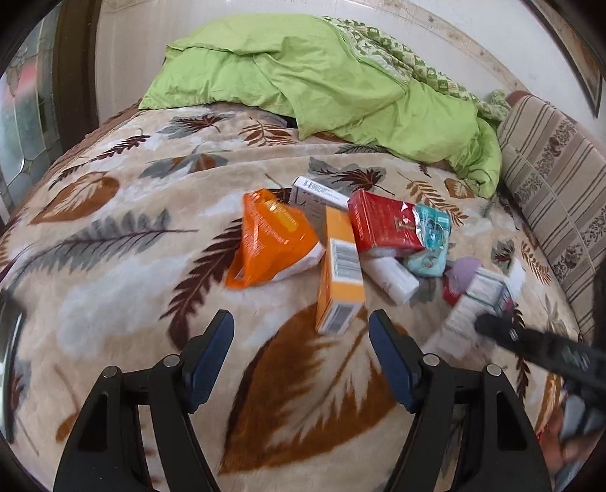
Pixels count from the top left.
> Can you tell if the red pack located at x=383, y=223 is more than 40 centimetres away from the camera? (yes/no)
No
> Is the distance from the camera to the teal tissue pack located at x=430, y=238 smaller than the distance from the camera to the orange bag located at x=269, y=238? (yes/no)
No
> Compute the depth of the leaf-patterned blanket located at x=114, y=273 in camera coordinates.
I'd say 15.6 centimetres.
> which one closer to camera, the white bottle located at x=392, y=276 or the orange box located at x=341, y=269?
The closer one is the orange box.
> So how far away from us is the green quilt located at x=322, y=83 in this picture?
About 39.9 centimetres from the camera.
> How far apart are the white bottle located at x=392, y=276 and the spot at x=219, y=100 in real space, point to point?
It's about 50.1 centimetres.
